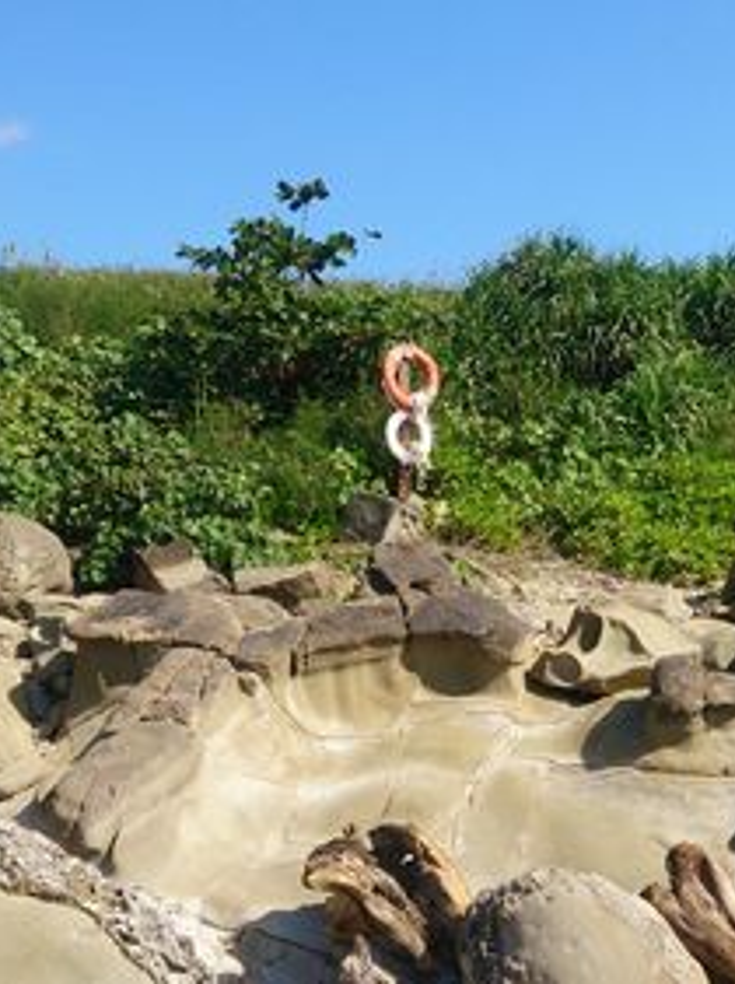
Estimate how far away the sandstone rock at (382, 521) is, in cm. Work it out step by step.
Edge pixels: (339, 517), (424, 517)
Actual span ≈ 37.7 cm
Span in pixels = 424 − 339 = 85 px
Focal length ≈ 2030 px
Depth = focal length × actual span ÷ span in pixels = 2030 × 37.7 ÷ 85 = 900.4 cm
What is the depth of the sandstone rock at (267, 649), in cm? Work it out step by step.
Edge pixels: (232, 651), (297, 651)
Actual span ≈ 20.3 cm
Span in pixels = 297 − 232 = 65 px
Depth = focal length × actual span ÷ span in pixels = 2030 × 20.3 ÷ 65 = 634.0 cm
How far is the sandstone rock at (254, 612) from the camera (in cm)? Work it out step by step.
Edge pixels: (224, 597), (291, 617)
Actual span ≈ 23.6 cm
Span in pixels = √((291 − 224)² + (617 − 597)²) = 70 px
Depth = focal length × actual span ÷ span in pixels = 2030 × 23.6 ÷ 70 = 684.4 cm
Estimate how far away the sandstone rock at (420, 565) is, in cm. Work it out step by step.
Edge pixels: (367, 576), (450, 562)
Actual span ≈ 28.6 cm
Span in pixels = √((450 − 367)² + (576 − 562)²) = 84 px
Depth = focal length × actual span ÷ span in pixels = 2030 × 28.6 ÷ 84 = 691.2 cm
